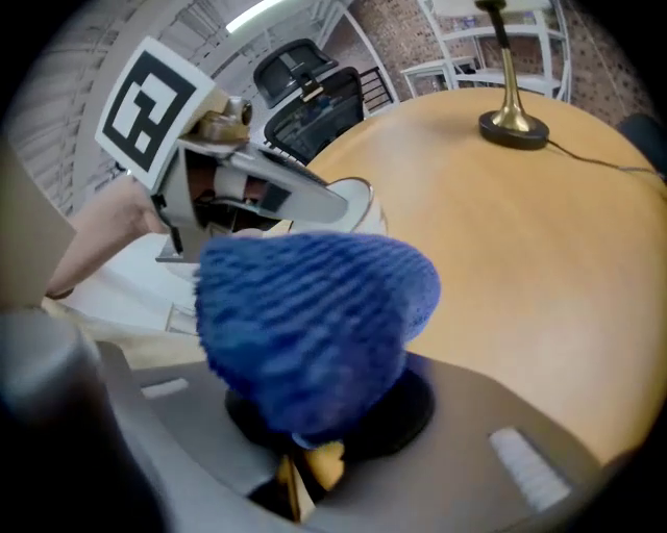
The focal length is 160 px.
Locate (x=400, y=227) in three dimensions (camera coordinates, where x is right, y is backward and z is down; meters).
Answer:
(0.082, -0.187, -0.042)

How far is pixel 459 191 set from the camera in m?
0.160

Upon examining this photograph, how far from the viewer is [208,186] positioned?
8.2 centimetres

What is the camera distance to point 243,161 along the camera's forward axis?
0.081 metres

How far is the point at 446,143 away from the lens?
20.8cm

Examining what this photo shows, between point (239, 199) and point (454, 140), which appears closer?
point (239, 199)

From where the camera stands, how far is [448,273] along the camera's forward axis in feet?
0.430

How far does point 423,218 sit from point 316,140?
77.0 centimetres

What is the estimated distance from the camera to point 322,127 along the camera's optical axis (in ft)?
2.035

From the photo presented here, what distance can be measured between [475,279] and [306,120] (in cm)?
80.8

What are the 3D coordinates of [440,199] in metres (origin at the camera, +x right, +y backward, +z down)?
(0.133, -0.171, -0.079)

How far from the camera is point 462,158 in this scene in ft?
0.577

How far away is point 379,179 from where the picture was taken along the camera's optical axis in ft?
0.840

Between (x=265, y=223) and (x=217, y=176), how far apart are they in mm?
64

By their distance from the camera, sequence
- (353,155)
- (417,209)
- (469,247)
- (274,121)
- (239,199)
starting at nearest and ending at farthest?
(239,199)
(469,247)
(417,209)
(353,155)
(274,121)

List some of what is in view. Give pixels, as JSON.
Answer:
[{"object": "blue cloth", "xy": [313, 323]}]

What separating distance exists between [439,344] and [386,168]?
28.9cm

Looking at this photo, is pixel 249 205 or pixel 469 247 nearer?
pixel 249 205
